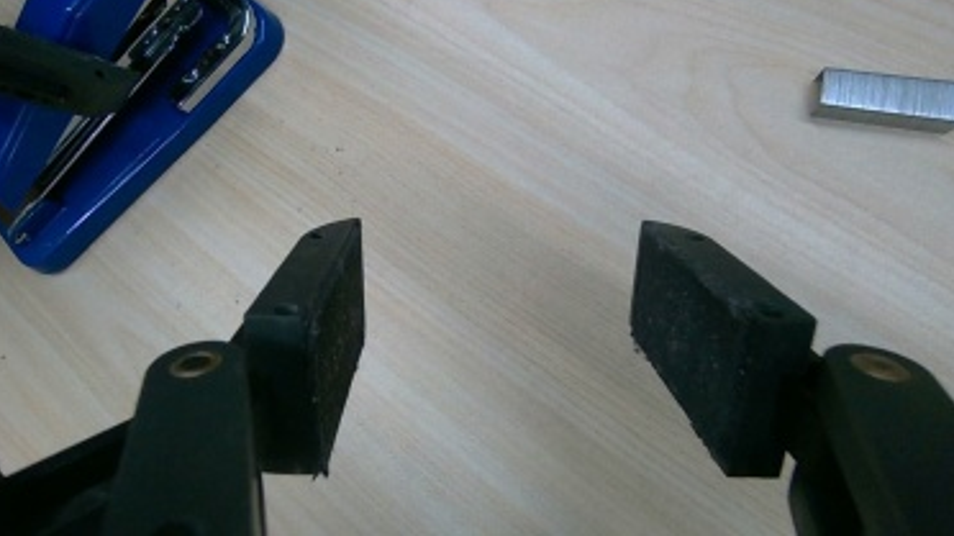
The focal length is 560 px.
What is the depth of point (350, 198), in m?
0.197
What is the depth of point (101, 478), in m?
0.063
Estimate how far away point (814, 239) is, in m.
0.161
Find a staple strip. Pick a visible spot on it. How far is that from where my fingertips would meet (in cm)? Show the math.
Where the fingertips would meet: pixel (494, 260), depth ≈ 11.2 cm
Staple strip: pixel (888, 101), depth ≈ 15.9 cm
Forward = object depth - fingertip depth = 15.9 - 11.2 = 4.7 cm
Right of the fingertips ≈ 11.7 cm
Down from the fingertips ≈ -4.3 cm
Straight-line distance = √(forward² + right² + down²) = √(4.7² + 11.7² + (-4.3)²) = 13.3 cm
